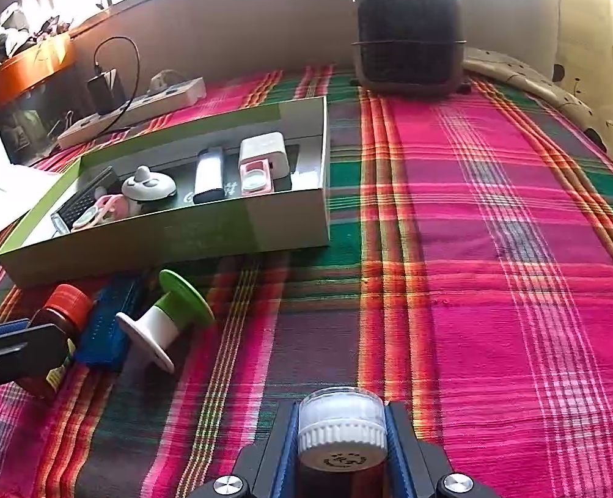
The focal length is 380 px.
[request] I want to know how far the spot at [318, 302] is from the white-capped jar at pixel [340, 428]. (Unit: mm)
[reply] about 78 millimeters
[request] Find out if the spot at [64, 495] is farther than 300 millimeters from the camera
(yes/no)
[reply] no
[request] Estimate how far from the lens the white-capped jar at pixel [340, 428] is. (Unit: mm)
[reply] about 94 millimeters
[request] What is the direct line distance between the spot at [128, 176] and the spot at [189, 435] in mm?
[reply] about 272 millimeters
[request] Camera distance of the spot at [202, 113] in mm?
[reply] about 441 millimeters
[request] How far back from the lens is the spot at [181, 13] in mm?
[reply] about 559 millimeters
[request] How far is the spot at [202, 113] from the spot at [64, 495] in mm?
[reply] about 429 millimeters
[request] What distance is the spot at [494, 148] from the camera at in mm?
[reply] about 265 millimeters
